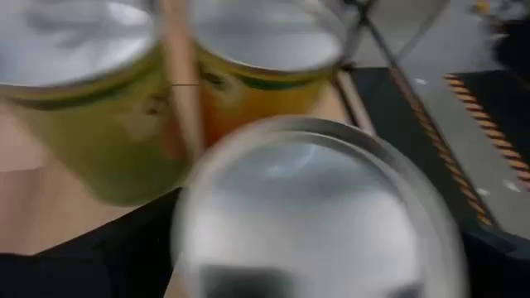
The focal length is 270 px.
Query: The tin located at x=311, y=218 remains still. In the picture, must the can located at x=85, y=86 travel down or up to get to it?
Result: Down
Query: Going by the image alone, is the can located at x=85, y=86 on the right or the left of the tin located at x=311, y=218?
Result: Left
